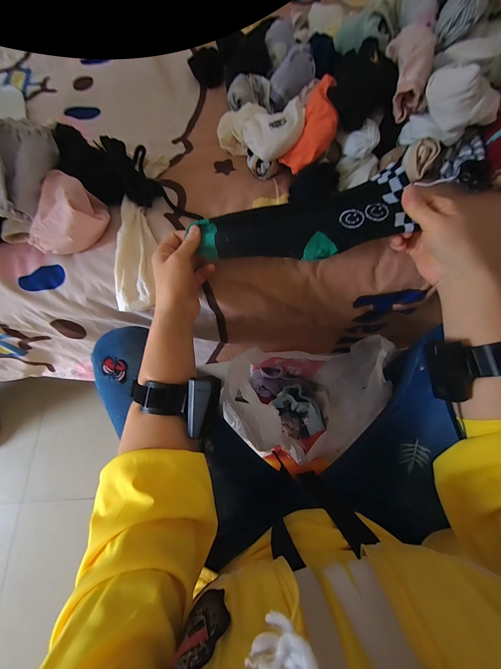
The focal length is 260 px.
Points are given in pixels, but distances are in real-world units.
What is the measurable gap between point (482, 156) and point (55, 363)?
2.688 feet

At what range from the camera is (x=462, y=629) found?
14.4 centimetres

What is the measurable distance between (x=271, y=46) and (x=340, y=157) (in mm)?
246

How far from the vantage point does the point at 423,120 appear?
35.5 centimetres

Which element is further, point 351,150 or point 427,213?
point 351,150

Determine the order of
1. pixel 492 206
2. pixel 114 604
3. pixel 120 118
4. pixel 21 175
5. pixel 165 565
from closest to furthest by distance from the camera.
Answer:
pixel 114 604, pixel 165 565, pixel 21 175, pixel 492 206, pixel 120 118

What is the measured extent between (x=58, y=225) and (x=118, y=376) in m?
0.22

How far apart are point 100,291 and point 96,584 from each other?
1.076 feet

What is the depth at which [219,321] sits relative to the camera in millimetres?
441

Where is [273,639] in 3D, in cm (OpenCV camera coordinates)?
(0.9, 12.2, 10.3)

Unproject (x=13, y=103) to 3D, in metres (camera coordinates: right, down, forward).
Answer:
(-0.459, -0.449, 0.499)

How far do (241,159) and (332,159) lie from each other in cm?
15.2

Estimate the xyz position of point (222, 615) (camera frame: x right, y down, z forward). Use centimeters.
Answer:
(-1.9, 19.5, 17.9)

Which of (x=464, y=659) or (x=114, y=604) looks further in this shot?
(x=114, y=604)

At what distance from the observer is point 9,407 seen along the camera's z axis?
777 millimetres

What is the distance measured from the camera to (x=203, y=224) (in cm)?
33.6

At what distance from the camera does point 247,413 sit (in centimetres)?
45.8

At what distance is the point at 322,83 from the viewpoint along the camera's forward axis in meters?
0.36

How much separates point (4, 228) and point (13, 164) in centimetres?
9.9

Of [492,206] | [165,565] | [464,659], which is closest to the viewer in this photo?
[464,659]

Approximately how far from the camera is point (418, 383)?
38.7cm

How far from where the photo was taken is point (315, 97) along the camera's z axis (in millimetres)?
359
